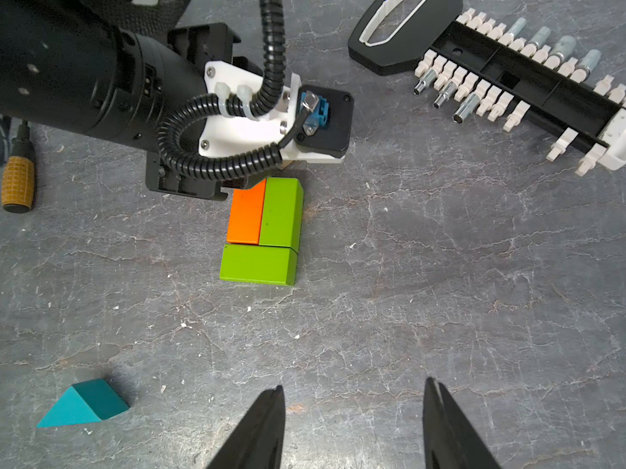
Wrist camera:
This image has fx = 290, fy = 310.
**How much must you move, and which ways, to put your fingers on the yellow-handled screwdriver? Give it in centimeters.**
left 35.1 / up 2.3 / forward 24.4

**how far ahead along the gripper direction is the teal prism
Give it in centimeters. Just the number.**
9.9

**Where is the teal prism left-right relative to the gripper fingers, and how far? Give it in centimeters.**
left 21.9

